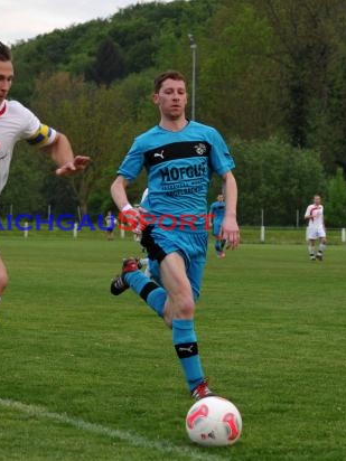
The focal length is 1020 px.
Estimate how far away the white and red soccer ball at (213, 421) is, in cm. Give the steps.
Endpoints: (185, 421), (242, 421)
Physical span ≈ 32.3 cm
Span in pixels = 242 - 185 = 57 px
Depth = focal length * physical span / span in pixels = 1020 * 32.3 / 57 = 578.0 cm
